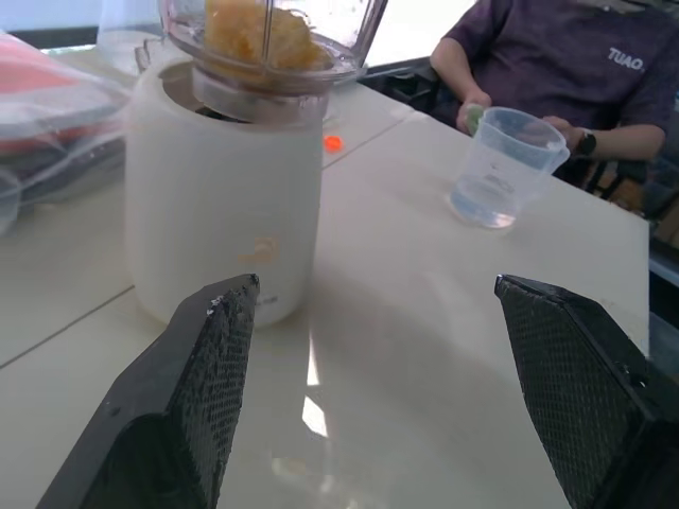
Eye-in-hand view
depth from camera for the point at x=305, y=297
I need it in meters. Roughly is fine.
Its depth is about 0.32 m.

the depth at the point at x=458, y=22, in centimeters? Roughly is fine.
Roughly 101 cm.

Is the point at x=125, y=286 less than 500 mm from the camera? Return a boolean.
true

